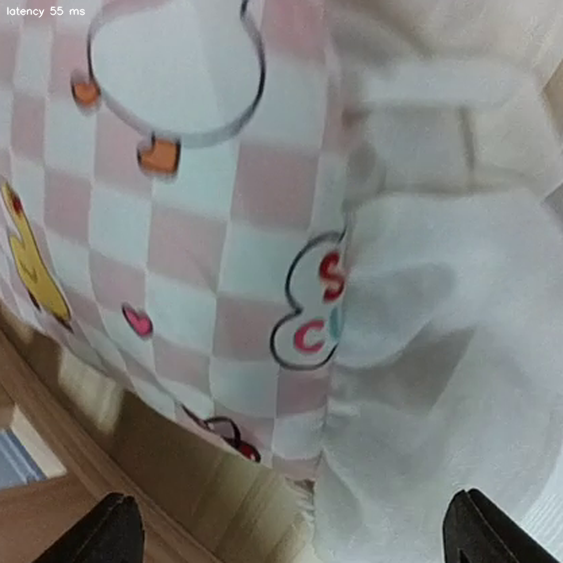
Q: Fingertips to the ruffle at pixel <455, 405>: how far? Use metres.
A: 0.058 metres
